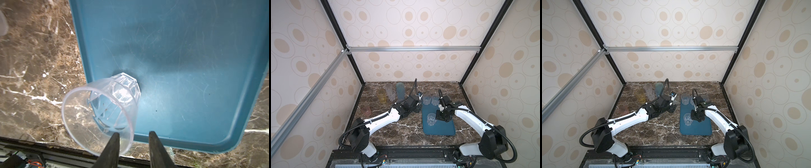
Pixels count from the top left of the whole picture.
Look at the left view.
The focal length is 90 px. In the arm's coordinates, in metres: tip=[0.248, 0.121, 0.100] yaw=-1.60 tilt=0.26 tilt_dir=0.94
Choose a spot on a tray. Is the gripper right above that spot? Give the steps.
Tray: at (189, 58)
Where the gripper would land: (135, 132)
Gap right in the image ≈ 0.064 m
Gap up in the image ≈ 0.068 m
Image right, in the arm's axes = (cos(yaw), sin(yaw)) = (cos(-1.60), sin(-1.60)) = (-0.029, -1.000)
Image up, in the arm's axes = (-sin(yaw), cos(yaw)) = (1.000, -0.029)
Move = gap right * image right + gap up * image up = 0.064 * (-0.029, -1.000) + 0.068 * (1.000, -0.029) = (0.066, -0.066) m
Target = tip + move = (0.248, 0.121) + (0.066, -0.066) = (0.314, 0.055) m
Distance to move = sqrt(0.066^2 + (-0.066)^2) = 0.093 m
Lined up (within 0.02 m)? 0.093 >= 0.02, so no
